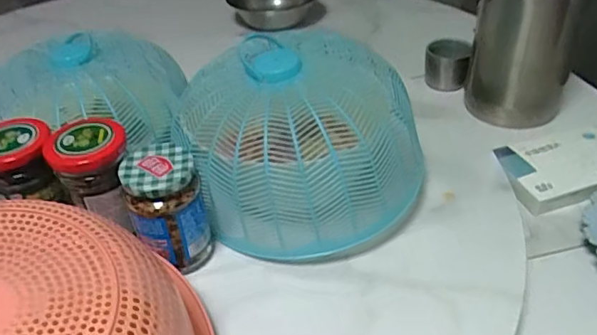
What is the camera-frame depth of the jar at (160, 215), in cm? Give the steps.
Opposite edges: (150, 144), (186, 273)
True span parallel to the image plane ≈ 11.4 cm
Span in the image = √((186 - 150)² + (273 - 144)²) = 134 px
Focal length ≈ 520 px
Depth = focal length × true span / span in the image = 520 × 11.4 / 134 = 44.2 cm
